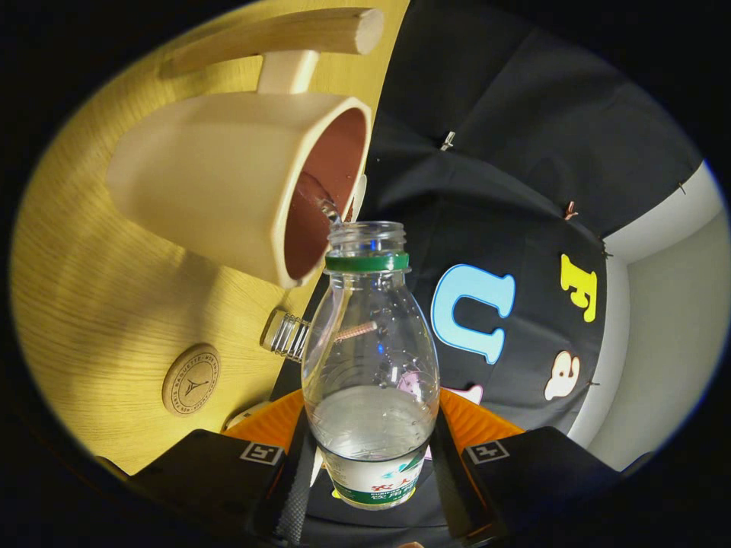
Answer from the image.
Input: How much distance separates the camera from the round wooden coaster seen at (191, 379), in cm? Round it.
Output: 20 centimetres
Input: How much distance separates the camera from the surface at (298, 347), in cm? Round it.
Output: 38 centimetres
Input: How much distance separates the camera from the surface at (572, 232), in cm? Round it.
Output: 92 centimetres
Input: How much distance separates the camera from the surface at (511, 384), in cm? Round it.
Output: 65 centimetres
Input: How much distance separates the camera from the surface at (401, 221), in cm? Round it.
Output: 81 centimetres
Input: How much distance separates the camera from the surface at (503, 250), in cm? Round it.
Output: 81 centimetres
